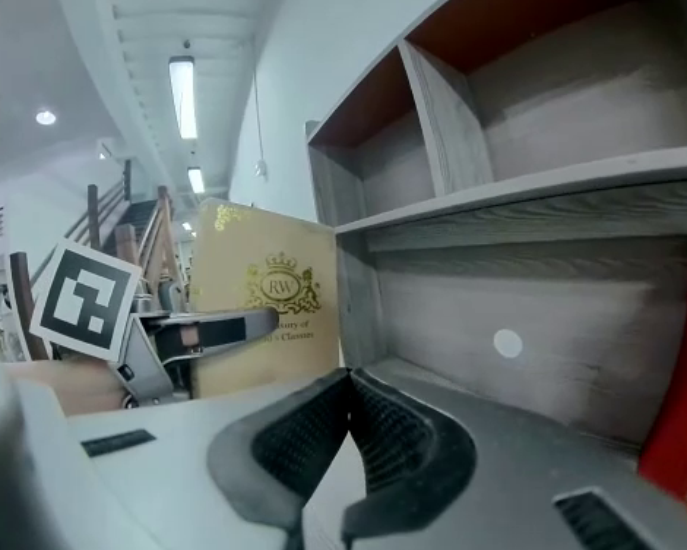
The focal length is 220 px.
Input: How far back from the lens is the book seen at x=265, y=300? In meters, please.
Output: 0.207 m.
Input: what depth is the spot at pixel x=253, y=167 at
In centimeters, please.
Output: 163.4 cm.
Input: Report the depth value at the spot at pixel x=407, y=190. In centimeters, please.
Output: 39.9 cm.
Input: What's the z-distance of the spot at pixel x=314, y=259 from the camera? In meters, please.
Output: 0.240 m.
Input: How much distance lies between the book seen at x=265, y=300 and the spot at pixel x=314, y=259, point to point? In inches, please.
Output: 2.7 in.
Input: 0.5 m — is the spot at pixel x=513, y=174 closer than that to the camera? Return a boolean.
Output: True
